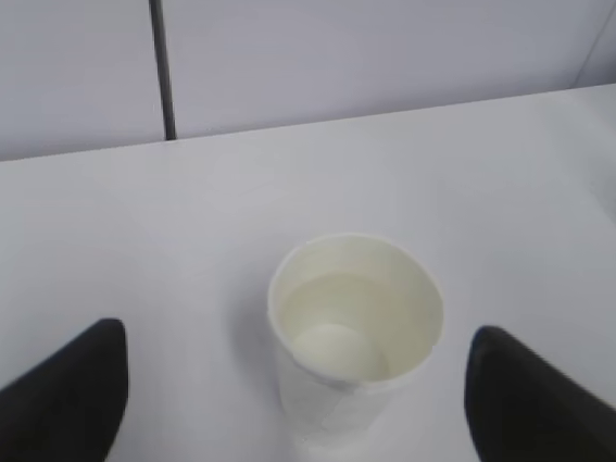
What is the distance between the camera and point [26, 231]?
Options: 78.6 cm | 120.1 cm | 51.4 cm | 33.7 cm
33.7 cm
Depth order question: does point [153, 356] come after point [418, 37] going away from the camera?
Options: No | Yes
No
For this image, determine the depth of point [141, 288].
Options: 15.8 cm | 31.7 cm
31.7 cm
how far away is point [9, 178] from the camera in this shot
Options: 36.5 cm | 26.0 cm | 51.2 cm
36.5 cm
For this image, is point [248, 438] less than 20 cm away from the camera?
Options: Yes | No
No
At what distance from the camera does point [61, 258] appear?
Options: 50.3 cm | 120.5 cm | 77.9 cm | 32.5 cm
32.5 cm
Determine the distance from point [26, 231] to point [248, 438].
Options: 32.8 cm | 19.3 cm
19.3 cm
